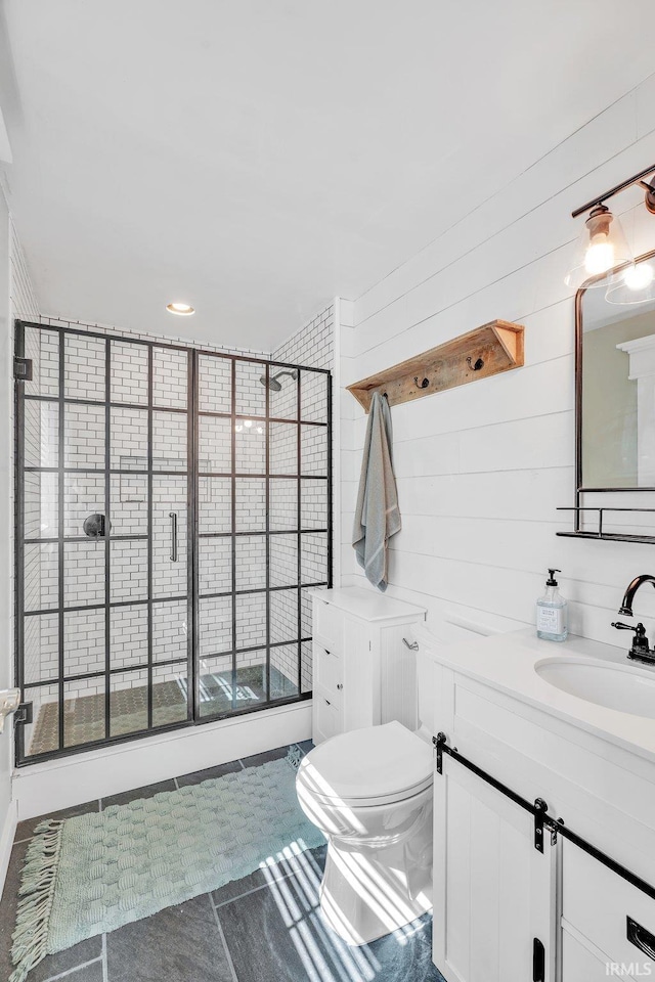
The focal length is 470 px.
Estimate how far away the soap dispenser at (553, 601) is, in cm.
141.9
